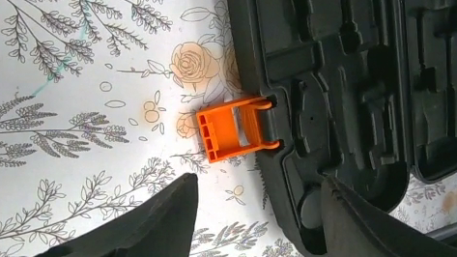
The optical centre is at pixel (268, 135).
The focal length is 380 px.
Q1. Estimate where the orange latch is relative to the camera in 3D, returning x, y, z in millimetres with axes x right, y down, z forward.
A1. [-32, -7, 250]

